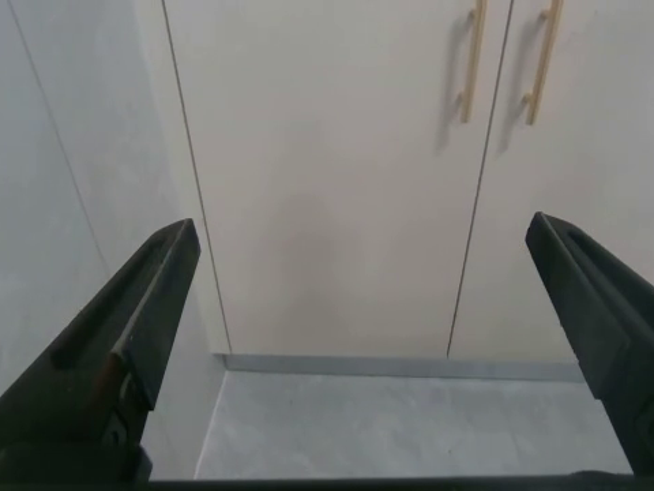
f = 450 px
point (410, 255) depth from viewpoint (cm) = 69.3
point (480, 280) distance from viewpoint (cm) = 71.5
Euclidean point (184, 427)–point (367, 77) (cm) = 59.6
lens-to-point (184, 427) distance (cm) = 71.0
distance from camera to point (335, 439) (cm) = 80.1
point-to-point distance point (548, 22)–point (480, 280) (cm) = 37.8
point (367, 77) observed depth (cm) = 54.9
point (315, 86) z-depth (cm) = 55.9
